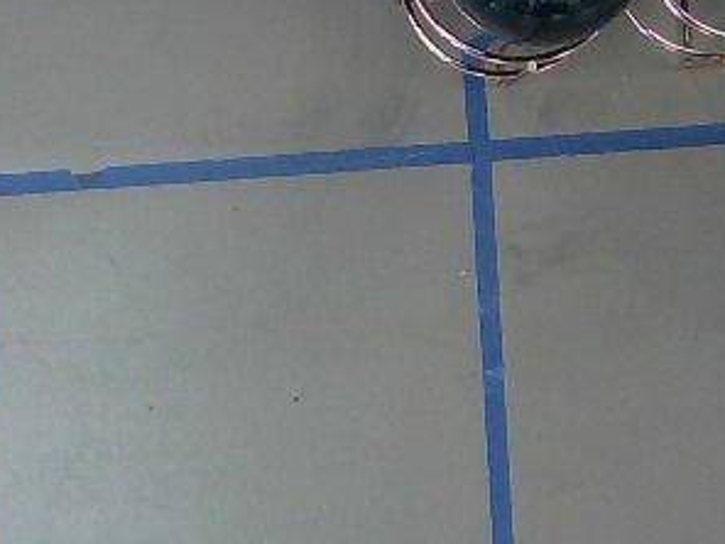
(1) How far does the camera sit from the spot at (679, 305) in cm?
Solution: approximately 52.5 cm
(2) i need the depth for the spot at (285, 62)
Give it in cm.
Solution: approximately 52.3 cm
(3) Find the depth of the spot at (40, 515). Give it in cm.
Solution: approximately 54.8 cm
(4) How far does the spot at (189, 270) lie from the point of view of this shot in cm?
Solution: approximately 53.4 cm
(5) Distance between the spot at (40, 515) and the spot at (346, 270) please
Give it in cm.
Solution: approximately 18.5 cm
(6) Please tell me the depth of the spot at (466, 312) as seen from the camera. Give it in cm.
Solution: approximately 53.0 cm
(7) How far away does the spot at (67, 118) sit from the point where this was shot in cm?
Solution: approximately 53.0 cm
